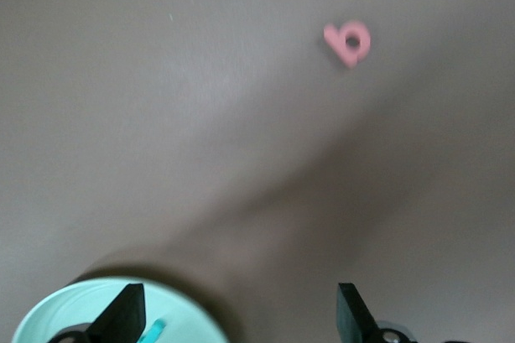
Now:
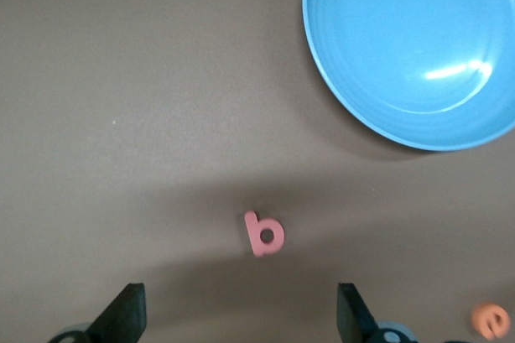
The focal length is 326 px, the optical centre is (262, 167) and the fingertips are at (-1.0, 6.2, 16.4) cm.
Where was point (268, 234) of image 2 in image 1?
[355, 39]
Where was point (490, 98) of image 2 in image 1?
out of view
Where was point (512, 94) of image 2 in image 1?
out of view
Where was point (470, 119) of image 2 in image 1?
out of view
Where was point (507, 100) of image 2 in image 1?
out of view
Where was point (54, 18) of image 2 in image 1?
out of view
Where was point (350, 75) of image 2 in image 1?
out of view
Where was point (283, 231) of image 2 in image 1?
[367, 30]
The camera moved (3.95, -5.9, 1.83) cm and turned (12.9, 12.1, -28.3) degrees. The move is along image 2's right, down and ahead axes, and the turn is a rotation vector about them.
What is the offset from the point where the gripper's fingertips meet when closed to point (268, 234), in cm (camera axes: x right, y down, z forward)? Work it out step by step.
Same point in image 1: (355, 39)
Lens distortion: small
Without the rotation = (355, 39) rotated by (-12.9, -12.1, 28.3) degrees = (311, 157)
Disparity in y = 157 - 234 = -77 px
Pixels from centre = 157 - 167 = -10 px
Depth = (focal length * move down - pixels from centre * move ahead) / disparity = (326 * (-5.9) - (-10) * 1.83) / (-77) = (-1923.4 - (-18.3)) / (-77) = -1905.1 / (-77) = 24.7 cm
Right of the camera = (x - centre x) * depth / focal length = (268 - 262) * 24.7 / 326 = 0.5 cm
Down from the camera = (y - centre y) * depth / focal length = (234 - 167) * 24.7 / 326 = 5.1 cm
From the fingertips = (right, down, depth) - fingertips = (0.5, 5.1, 24.7) - (-1.0, 6.2, 16.4) = (1.5, -1.1, 8.3) cm
Between the fingers? no
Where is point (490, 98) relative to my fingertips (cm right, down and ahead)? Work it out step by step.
Same point in image 1: out of view, so can't triangulate
Depth ≈ 24.7 cm
Right of the camera ≈ 17.5 cm
Down from the camera ≈ -5.3 cm
From the fingertips = (right, down, depth) - fingertips = (17.5, -5.3, 24.7) - (-1.0, 6.2, 16.4) = (18.5, -11.5, 8.3) cm
Between the fingers? no
